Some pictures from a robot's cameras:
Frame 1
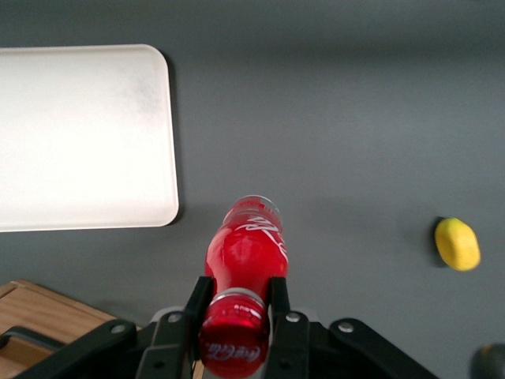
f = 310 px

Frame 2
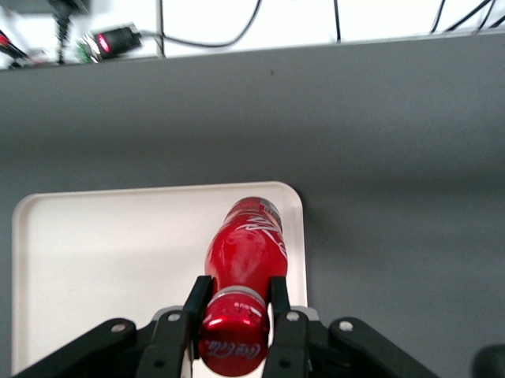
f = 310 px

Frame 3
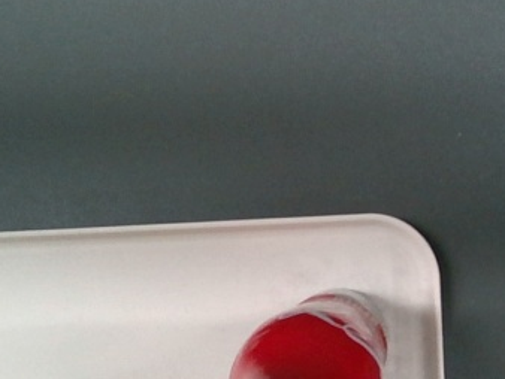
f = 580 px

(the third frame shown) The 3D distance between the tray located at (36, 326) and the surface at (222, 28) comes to 19.4 centimeters.
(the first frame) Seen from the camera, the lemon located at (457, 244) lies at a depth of 44.8 centimeters.
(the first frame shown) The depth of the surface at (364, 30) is 43.9 centimeters.
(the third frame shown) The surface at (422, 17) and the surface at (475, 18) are 2.8 centimeters apart.
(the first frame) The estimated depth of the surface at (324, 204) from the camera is 48.4 centimeters.
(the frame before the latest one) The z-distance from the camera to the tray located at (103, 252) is 39.6 centimeters.
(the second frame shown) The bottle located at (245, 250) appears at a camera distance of 16.4 centimeters.
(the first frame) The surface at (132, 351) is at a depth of 8.3 centimeters.
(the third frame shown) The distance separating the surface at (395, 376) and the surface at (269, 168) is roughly 13.0 centimeters.
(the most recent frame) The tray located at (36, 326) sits 33.5 centimeters from the camera.
